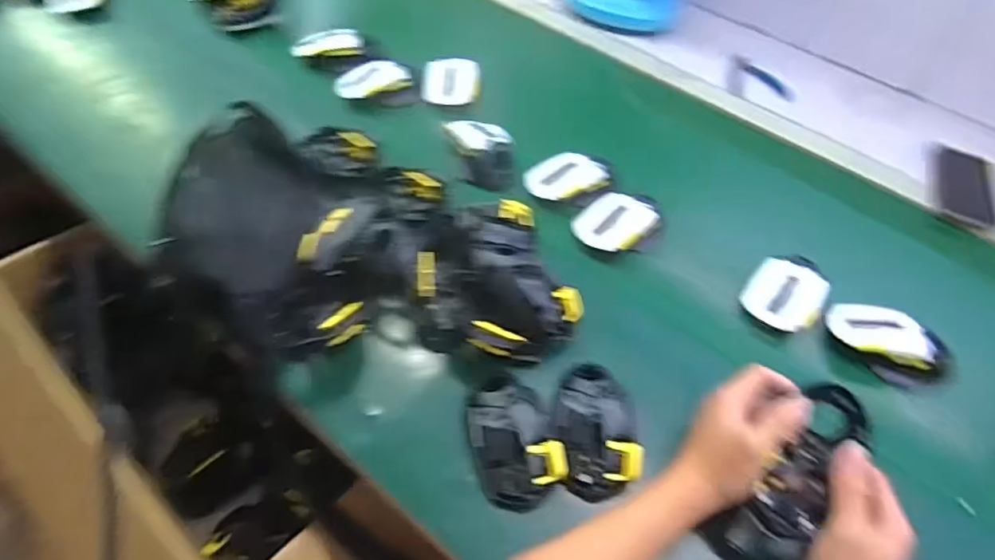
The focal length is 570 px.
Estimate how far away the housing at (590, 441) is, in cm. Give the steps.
Edge pixels: (578, 365), (612, 498)
Actual size ~ 11.8 cm
Size in pixels = sqrt((612 - 578)**2 + (498 - 365)**2) = 137 px
Distance = focal length * actual size / size in pixels = 570 * 11.8 / 137 = 49.1 cm
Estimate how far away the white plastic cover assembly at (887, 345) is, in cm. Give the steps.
Edge pixels: (833, 304), (938, 381)
Actual size ~ 13.4 cm
Size in pixels = sqrt((938 - 833)**2 + (381 - 304)**2) = 130 px
Distance = focal length * actual size / size in pixels = 570 * 13.4 / 130 = 58.8 cm
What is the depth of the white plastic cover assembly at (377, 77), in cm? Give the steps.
Edge pixels: (333, 90), (410, 70)
Actual size ~ 10.6 cm
Size in pixels = sqrt((410 - 333)**2 + (90 - 70)**2) = 80 px
Distance = focal length * actual size / size in pixels = 570 * 10.6 / 80 = 75.5 cm
